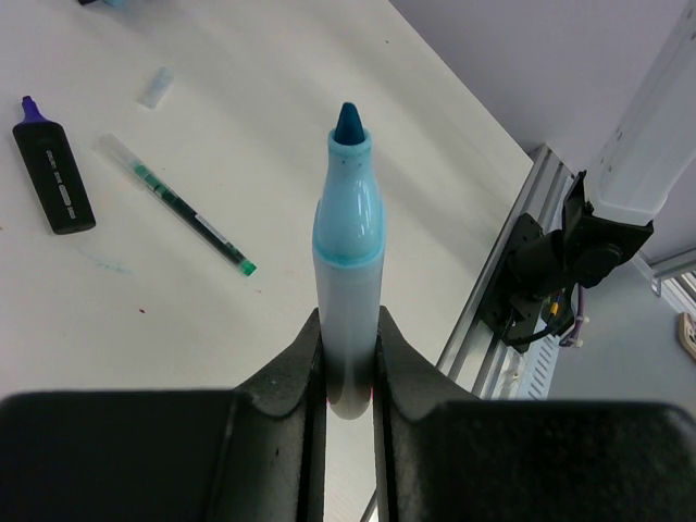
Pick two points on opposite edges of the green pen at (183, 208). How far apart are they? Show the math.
Real span: about 14.6 cm
Endpoints: (100, 138), (255, 270)
Span in pixels = sqrt((255 - 100)^2 + (270 - 138)^2) = 204 px
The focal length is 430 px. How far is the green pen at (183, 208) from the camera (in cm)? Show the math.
Distance from the camera = focal length * real span / span in pixels = 430 * 14.6 / 204 = 30.8 cm
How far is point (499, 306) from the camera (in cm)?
45.7
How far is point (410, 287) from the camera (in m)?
0.41
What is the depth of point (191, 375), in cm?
27.6
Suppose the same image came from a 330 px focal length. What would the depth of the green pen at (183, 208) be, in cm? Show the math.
Distance from the camera = focal length * real span / span in pixels = 330 * 14.6 / 204 = 23.6 cm
